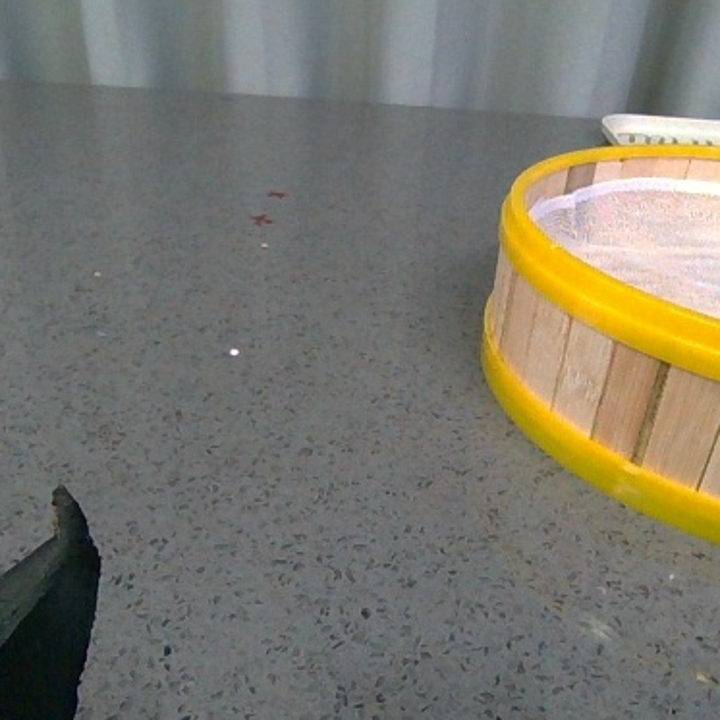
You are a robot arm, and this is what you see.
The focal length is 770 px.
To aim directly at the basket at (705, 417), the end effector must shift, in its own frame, down.
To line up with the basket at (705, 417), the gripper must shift right.
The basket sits 21.9 centimeters from the camera.
